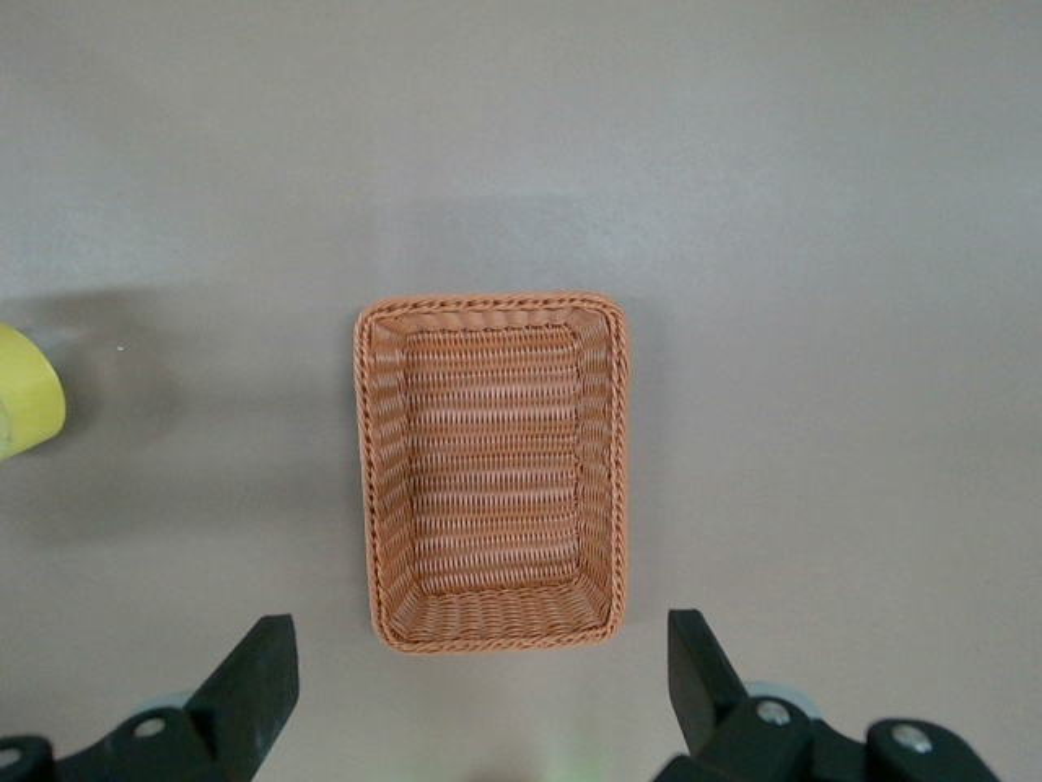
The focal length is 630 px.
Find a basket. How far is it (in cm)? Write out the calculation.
Position in the image: (494, 395)
Endpoints: (489, 295), (501, 648)
Apparent size = √((501 − 489)² + (648 − 295)²) = 353 px
Physical size ≈ 34.4 cm
Depth = focal length × physical size / apparent size = 630 × 34.4 / 353 = 61.4 cm
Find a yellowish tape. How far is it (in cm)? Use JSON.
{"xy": [30, 386], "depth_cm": 50.0}
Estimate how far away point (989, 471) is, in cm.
66.1
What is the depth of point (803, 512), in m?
0.66
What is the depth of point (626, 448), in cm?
58.0
